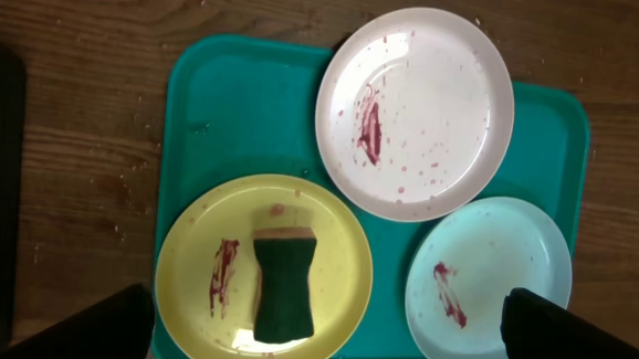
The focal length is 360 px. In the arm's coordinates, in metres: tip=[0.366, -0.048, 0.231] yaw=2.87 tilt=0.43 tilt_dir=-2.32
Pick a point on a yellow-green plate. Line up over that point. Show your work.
Yellow-green plate: at (212, 337)
Where the gripper would land: (273, 195)
Error right in the image ≈ -0.056 m
Error up in the image ≈ -0.129 m
Image right, in the arm's axes = (cos(yaw), sin(yaw)) = (cos(2.87), sin(2.87)) = (-0.963, 0.268)
Image up, in the arm's axes = (-sin(yaw), cos(yaw)) = (-0.268, -0.963)
Move = error right × image right + error up × image up = -0.056 × (-0.963, 0.268) + (-0.129) × (-0.268, -0.963) = (0.088, 0.109) m
Goal = tip + move = (0.366, -0.048) + (0.088, 0.109) = (0.454, 0.061) m
Distance to move = √(0.088² + 0.109²) = 0.140 m
Lined up to begin with (within 0.02 m)? 0.140 ≥ 0.02, so no
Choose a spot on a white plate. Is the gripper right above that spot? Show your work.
White plate: at (417, 69)
Where the gripper would land: (273, 195)
Error right in the image ≈ 0.128 m
Error up in the image ≈ 0.115 m
Image right, in the arm's axes = (cos(yaw), sin(yaw)) = (cos(2.87), sin(2.87)) = (-0.963, 0.268)
Image up, in the arm's axes = (-sin(yaw), cos(yaw)) = (-0.268, -0.963)
Move = error right × image right + error up × image up = 0.128 × (-0.963, 0.268) + 0.115 × (-0.268, -0.963) = (-0.154, -0.076) m
Goal = tip + move = (0.366, -0.048) + (-0.154, -0.076) = (0.212, -0.124) m
Distance to move = √((-0.154)² + (-0.076)²) = 0.172 m
Lined up (within 0.02 m)? 0.172 ≥ 0.02, so no
